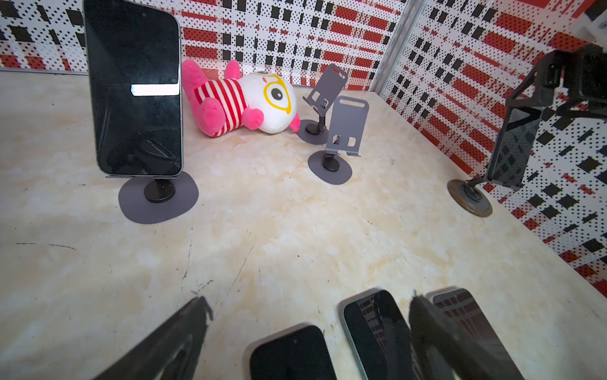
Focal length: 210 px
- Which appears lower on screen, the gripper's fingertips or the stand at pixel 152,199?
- The gripper's fingertips
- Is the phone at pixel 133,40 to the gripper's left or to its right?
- Left
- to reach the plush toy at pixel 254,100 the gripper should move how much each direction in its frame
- 8.6 cm left, 4.9 cm up, 32.2 cm forward
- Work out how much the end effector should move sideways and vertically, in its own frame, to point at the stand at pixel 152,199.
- 18.6 cm left, 4.0 cm down
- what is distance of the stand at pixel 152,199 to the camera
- 25.9 cm
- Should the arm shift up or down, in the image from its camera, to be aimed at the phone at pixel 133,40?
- Up
